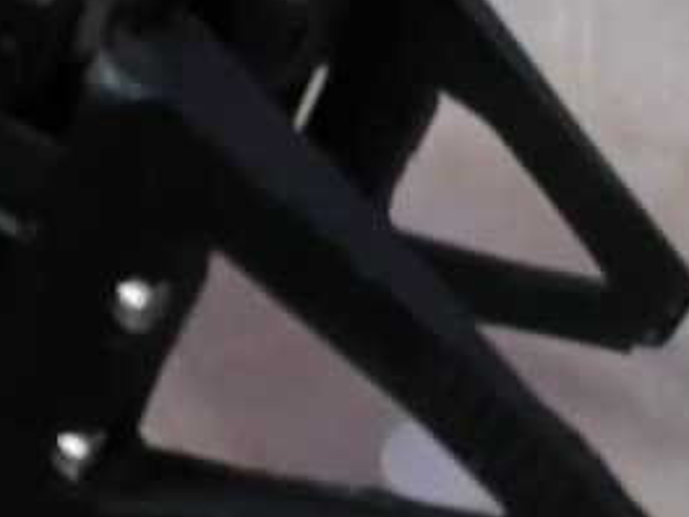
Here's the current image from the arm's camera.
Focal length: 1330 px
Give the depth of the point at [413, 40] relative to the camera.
22.5 cm
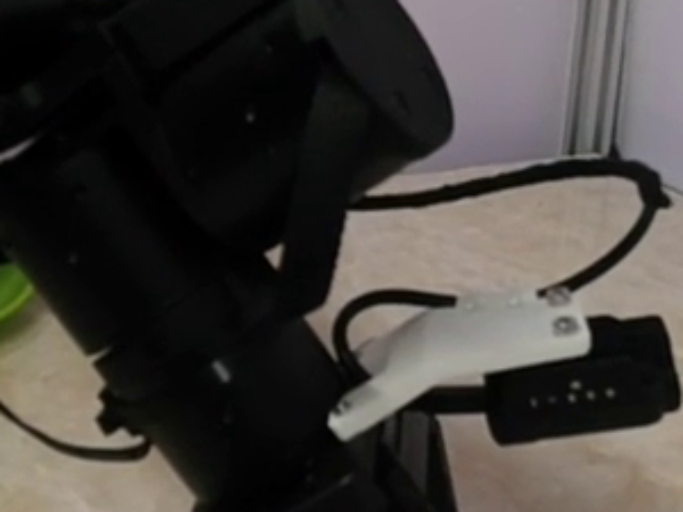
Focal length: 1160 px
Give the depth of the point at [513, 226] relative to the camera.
77.8 cm
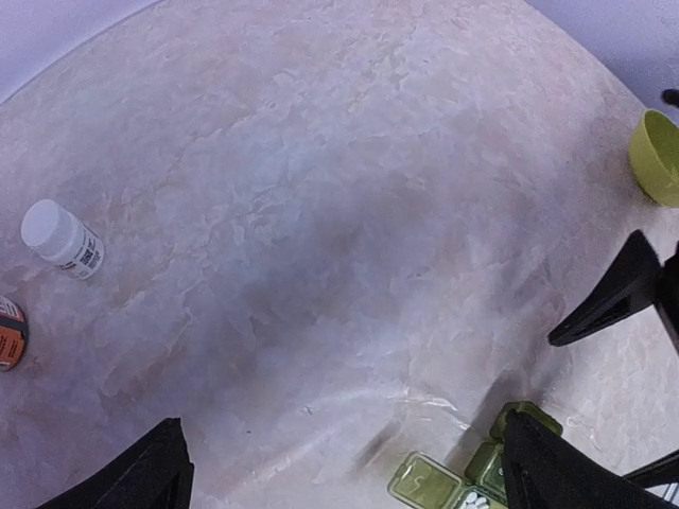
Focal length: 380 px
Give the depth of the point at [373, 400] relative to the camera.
20.8 cm
